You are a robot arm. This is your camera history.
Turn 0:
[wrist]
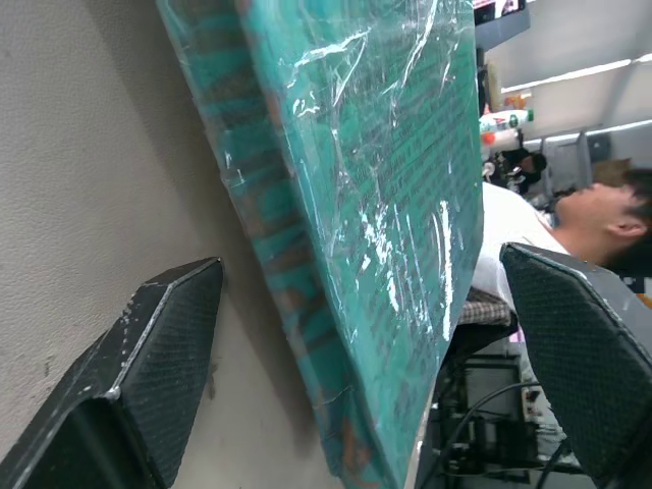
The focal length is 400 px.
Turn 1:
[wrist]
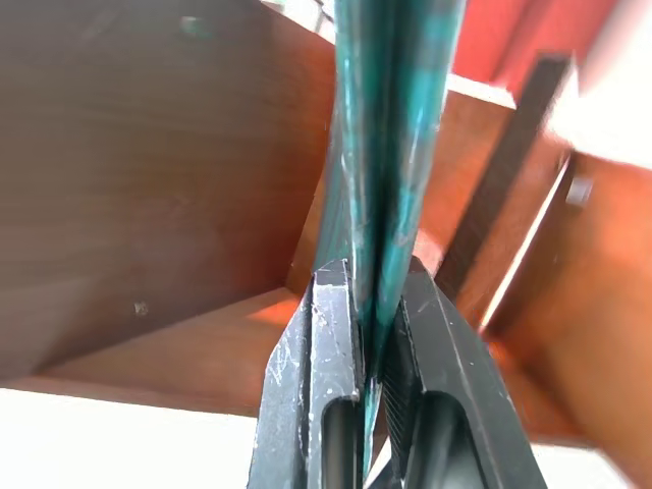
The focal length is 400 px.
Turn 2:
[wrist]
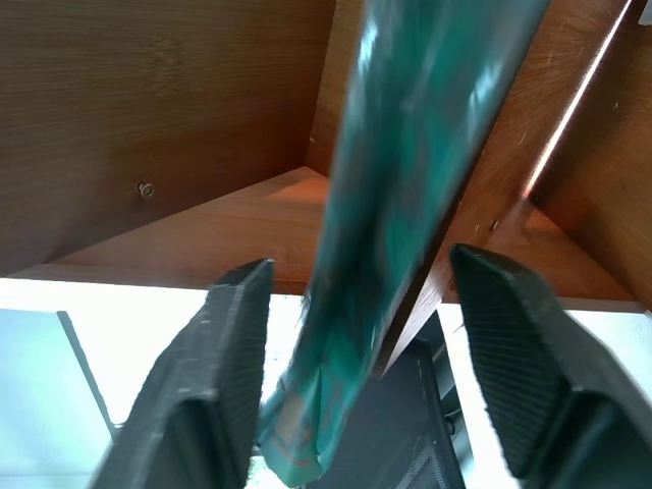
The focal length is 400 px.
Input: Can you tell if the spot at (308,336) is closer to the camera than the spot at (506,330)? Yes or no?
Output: No
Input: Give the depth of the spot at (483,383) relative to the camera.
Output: I'd estimate 8.7 cm.
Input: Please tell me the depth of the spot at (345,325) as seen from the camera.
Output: About 10.4 cm.
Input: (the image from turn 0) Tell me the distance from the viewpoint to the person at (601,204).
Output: 84.7 cm or so.
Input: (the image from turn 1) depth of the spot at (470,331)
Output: Roughly 6.9 cm.
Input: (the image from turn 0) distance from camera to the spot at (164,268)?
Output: 9.1 cm.
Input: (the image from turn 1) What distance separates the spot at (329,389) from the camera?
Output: Roughly 6.2 cm.
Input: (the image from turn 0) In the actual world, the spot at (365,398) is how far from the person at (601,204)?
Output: Somewhere around 95.1 cm.
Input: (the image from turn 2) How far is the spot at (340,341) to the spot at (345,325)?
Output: approx 0.6 cm
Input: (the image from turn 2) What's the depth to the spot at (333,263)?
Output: About 9.2 cm from the camera.
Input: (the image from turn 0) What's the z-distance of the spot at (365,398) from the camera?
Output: I'd say 10.2 cm.
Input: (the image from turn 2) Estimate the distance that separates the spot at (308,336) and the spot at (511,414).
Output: roughly 5.1 cm
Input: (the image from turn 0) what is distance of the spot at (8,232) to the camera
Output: Close to 6.7 cm.
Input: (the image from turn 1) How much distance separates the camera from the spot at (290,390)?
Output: It's roughly 6.3 cm from the lens.
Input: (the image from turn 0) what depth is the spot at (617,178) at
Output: The camera is 85.5 cm from the spot at (617,178).
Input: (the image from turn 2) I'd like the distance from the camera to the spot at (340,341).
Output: Its depth is about 10.7 cm.
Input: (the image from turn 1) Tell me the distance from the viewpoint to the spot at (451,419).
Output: It's roughly 6.1 cm from the lens.
